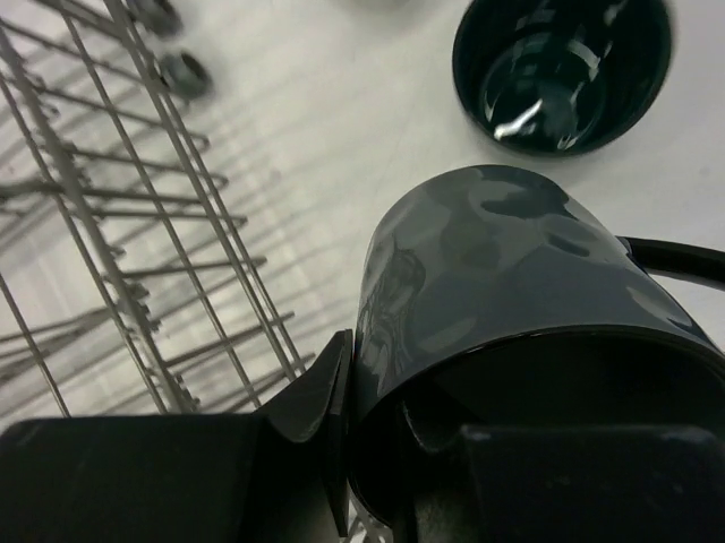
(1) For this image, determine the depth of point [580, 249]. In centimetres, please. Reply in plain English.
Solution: The camera depth at point [580, 249] is 9.9 cm.
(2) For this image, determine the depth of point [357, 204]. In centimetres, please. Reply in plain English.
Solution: The camera depth at point [357, 204] is 30.4 cm.
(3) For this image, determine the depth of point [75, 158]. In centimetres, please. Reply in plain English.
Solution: The camera depth at point [75, 158] is 34.3 cm.
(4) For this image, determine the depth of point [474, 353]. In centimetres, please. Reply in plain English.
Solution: The camera depth at point [474, 353] is 8.1 cm.
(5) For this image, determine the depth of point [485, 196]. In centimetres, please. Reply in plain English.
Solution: The camera depth at point [485, 196] is 12.4 cm.
